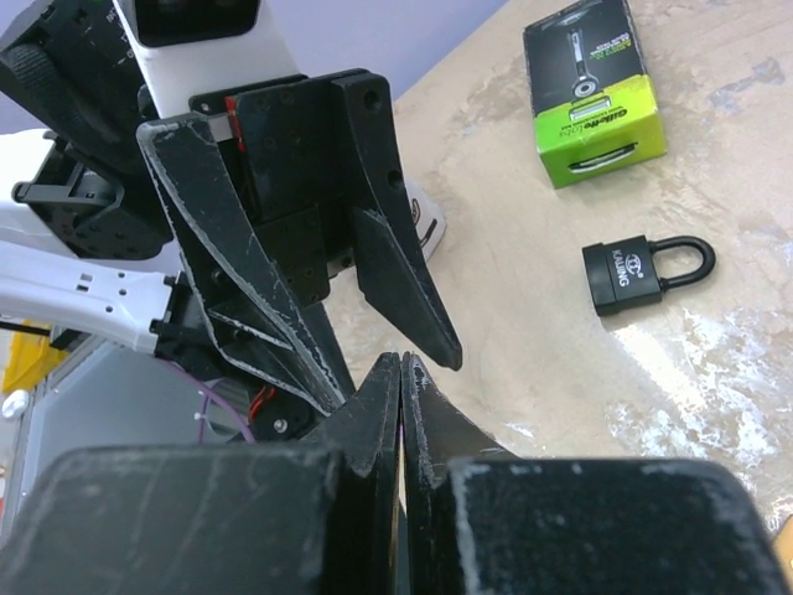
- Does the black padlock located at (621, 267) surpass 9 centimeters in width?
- no
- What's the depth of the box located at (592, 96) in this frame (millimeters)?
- Its depth is about 419 millimeters.
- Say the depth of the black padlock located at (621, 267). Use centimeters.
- It's about 36.5 centimeters away.
